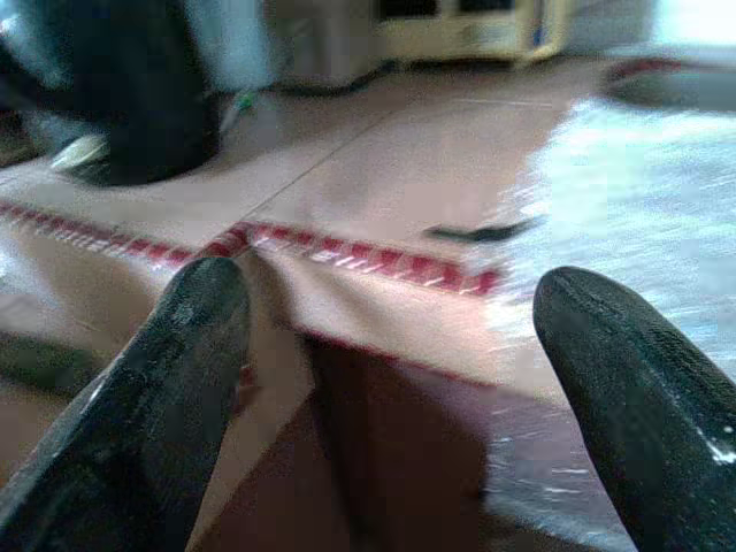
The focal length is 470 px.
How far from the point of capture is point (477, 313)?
0.772 ft

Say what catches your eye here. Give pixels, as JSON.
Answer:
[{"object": "kettle", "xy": [128, 92]}]

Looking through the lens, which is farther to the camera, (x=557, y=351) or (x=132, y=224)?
(x=132, y=224)

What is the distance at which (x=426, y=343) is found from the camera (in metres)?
0.269

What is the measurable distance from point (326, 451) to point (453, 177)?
1.011 feet

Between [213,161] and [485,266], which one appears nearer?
[485,266]

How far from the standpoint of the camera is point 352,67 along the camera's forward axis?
53.3 centimetres

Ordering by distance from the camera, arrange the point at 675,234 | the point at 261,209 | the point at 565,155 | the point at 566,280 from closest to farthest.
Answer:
the point at 566,280, the point at 675,234, the point at 565,155, the point at 261,209

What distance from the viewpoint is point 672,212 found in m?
0.239

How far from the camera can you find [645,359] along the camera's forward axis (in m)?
0.068

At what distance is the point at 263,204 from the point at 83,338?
0.211 m

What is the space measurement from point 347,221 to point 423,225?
5.2 cm

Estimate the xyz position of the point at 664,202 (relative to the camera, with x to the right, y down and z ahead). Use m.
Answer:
(0.154, -0.039, 0.246)

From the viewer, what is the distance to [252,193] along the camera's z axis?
367 mm

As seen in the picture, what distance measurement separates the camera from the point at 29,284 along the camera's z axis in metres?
0.420

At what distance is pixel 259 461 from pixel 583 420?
355mm

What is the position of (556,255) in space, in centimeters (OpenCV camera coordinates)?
(9.0, -1.1, 23.0)

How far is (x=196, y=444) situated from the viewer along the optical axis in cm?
7.2
